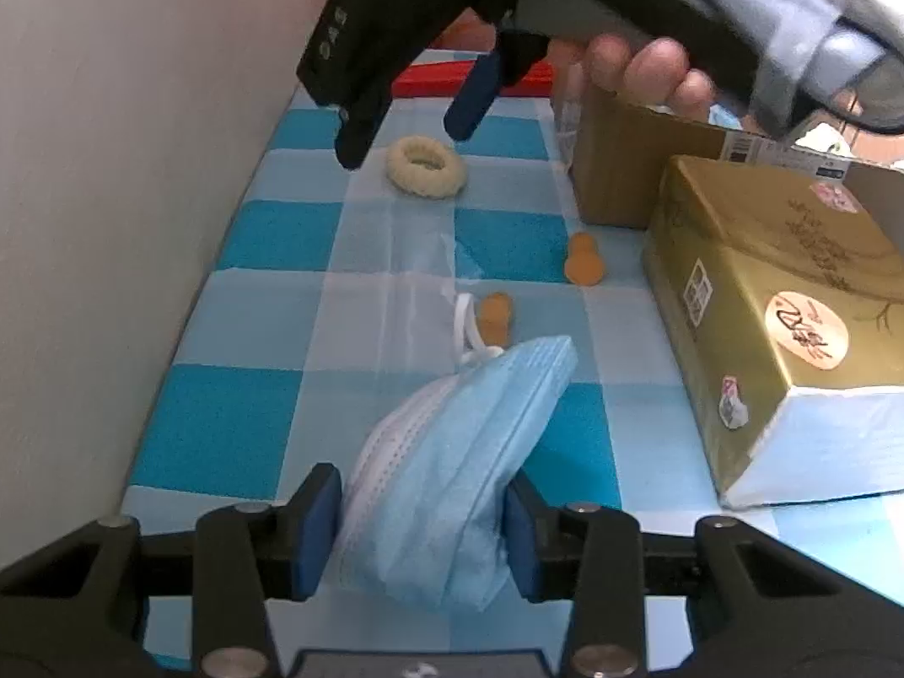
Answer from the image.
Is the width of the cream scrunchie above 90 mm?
No

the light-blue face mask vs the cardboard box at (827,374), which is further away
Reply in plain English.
The cardboard box, it's more distant.

